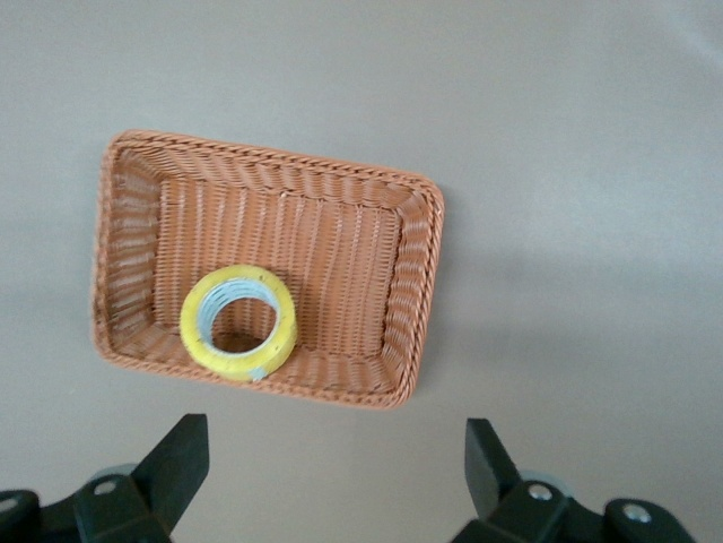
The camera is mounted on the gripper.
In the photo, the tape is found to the left of the gripper.
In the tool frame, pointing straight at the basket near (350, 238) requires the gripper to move up.
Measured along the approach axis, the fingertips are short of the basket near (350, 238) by 34.0 centimeters.
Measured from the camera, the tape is 51.4 centimeters away.
